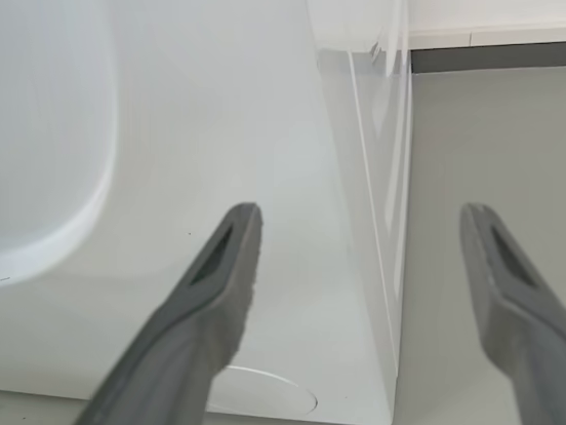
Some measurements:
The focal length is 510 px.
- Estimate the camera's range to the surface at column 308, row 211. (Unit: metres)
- about 0.241 m
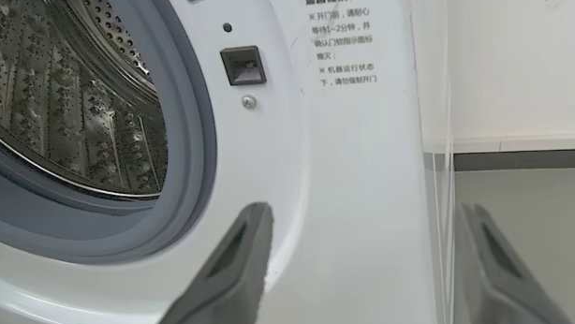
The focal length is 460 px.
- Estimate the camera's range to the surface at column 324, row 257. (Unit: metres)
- about 0.319 m
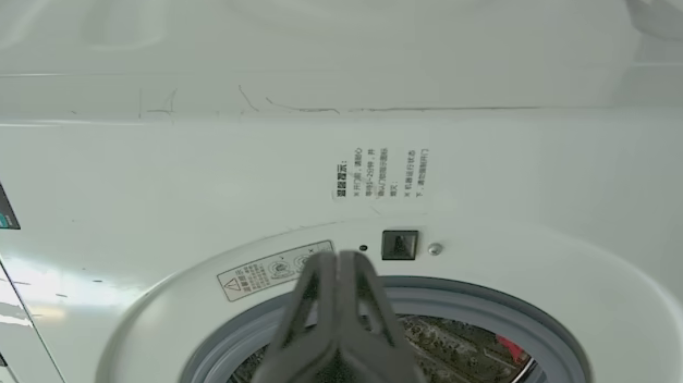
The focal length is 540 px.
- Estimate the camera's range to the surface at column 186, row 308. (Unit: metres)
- about 0.359 m
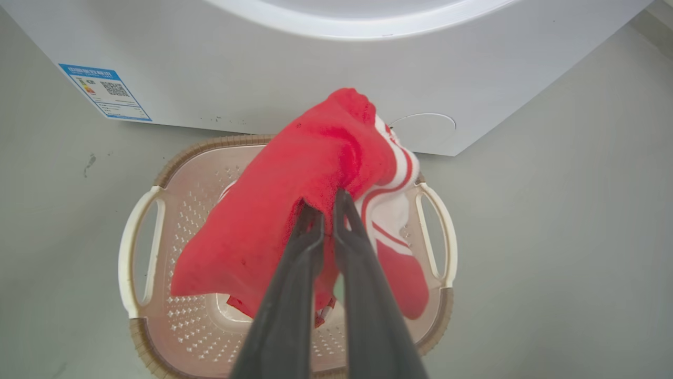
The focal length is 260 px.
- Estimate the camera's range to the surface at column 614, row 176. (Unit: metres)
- about 0.587 m
